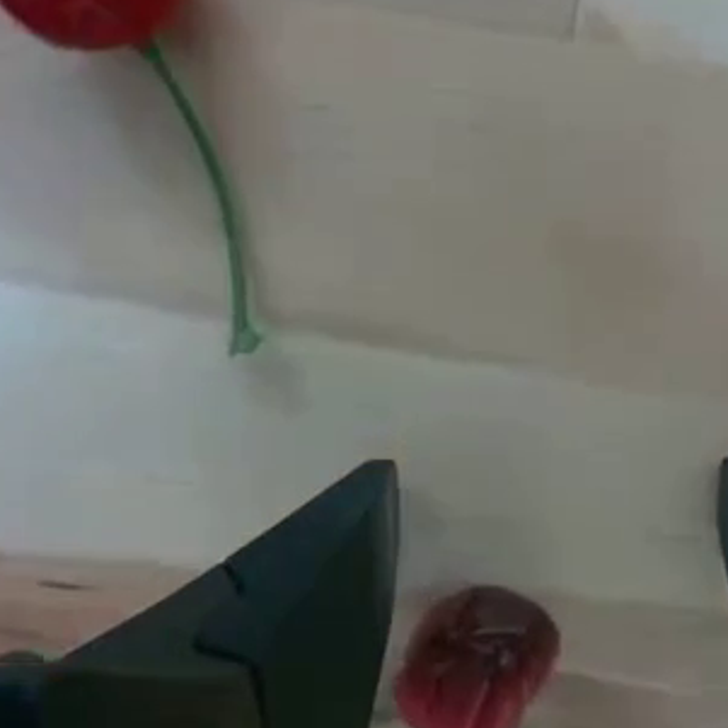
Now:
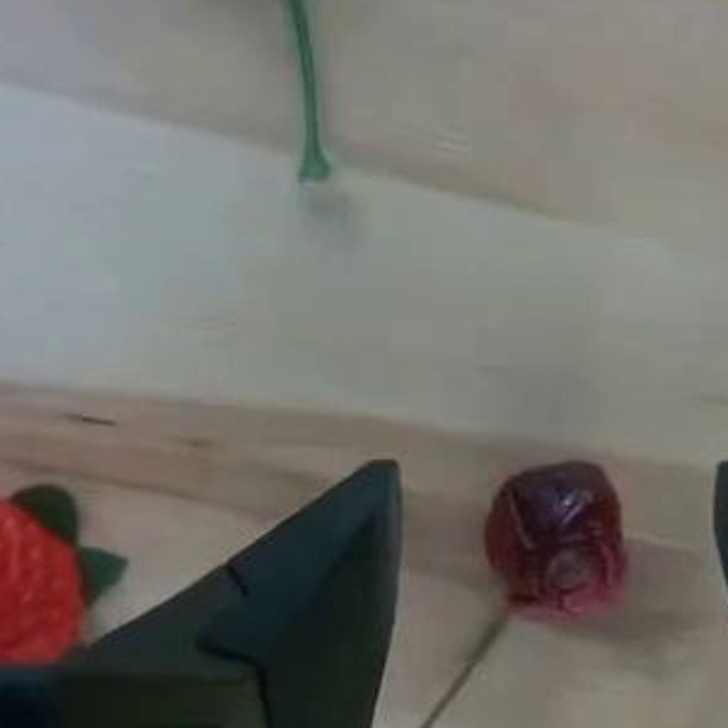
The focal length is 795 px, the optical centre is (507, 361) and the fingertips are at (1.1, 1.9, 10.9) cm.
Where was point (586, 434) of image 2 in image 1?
[532, 575]
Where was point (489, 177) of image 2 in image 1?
[425, 331]
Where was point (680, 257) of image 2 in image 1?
[624, 392]
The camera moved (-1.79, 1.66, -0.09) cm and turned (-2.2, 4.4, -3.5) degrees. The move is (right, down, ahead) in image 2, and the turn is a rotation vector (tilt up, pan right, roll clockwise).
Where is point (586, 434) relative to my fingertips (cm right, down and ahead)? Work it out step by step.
Same point in image 1: (532, 575)
Lens distortion: small
Without the rotation = (532, 575) rotated by (2.2, -4.4, 3.5) degrees = (459, 542)
Parallax in x = 459 - 586 = -127 px
Pixels from centre = 459 - 507 = -48 px
Depth = (focal length · move right - pixels from centre · move ahead) / parallax = (795 · (-1.79) - (-48) · (-0.09)) / (-127) = (-1423.05 - 4.32) / (-127) = -1427.37 / (-127) = 11.2 cm
Right of the camera = (x - centre x) · depth / focal length = (586 - 507) · 11.2 / 795 = 1.1 cm
Down from the camera = (y - centre y) · depth / focal length = (434 - 361) · 11.2 / 795 = 1.0 cm
Offset = (right, down, depth) - fingertips = (1.1, 1.0, 11.2) - (1.1, 1.9, 10.9) = (0.0, -0.9, 0.3) cm
If I closed now, would that point be between the fingertips? maybe
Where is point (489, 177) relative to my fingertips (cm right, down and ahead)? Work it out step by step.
Same point in image 1: (425, 331)
Lens distortion: small
Without the rotation = (425, 331) rotated by (2.2, -4.4, 3.5) degrees = (365, 293)
Parallax in x = 365 - 489 = -124 px
Pixels from centre = 365 - 507 = -142 px
Depth = (focal length · move right - pixels from centre · move ahead) / parallax = (795 · (-1.79) - (-142) · (-0.09)) / (-124) = (-1423.05 - 12.78) / (-124) = -1435.83 / (-124) = 11.6 cm
Right of the camera = (x - centre x) · depth / focal length = (489 - 507) · 11.6 / 795 = -0.3 cm
Down from the camera = (y - centre y) · depth / focal length = (177 - 361) · 11.6 / 795 = -2.7 cm
Offset = (right, down, depth) - fingertips = (-0.3, -2.7, 11.6) - (1.1, 1.9, 10.9) = (-1.4, -4.6, 0.7) cm
If I closed now, would that point be between the fingertips? no
